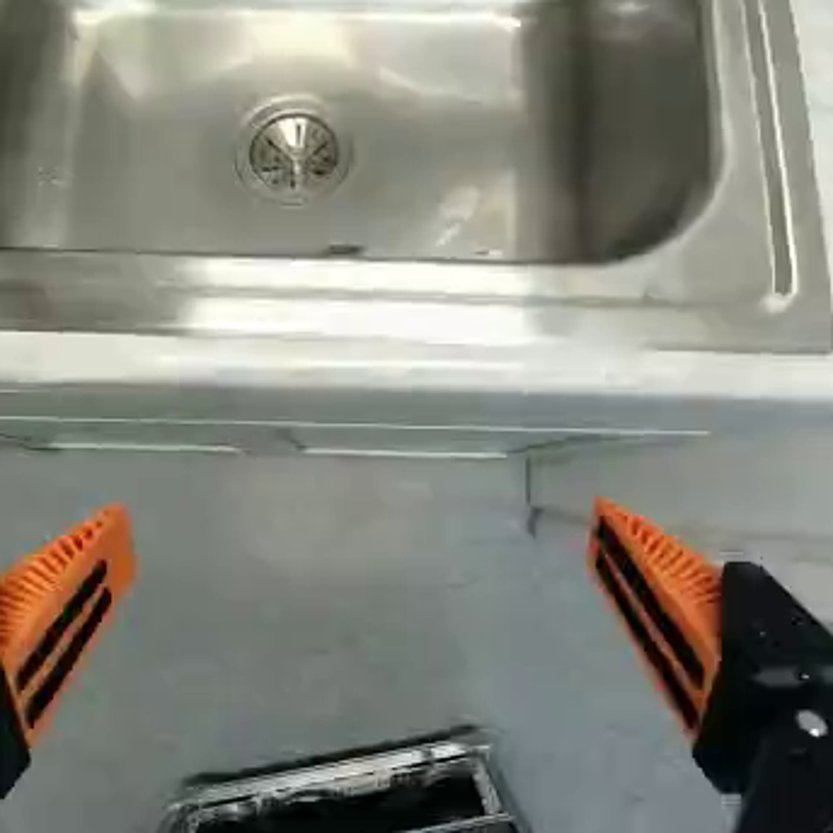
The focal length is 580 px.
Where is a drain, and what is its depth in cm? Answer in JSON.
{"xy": [294, 161], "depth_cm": 53.7}
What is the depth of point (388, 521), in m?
1.147
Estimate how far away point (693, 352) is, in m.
0.291
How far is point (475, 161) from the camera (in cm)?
53.2
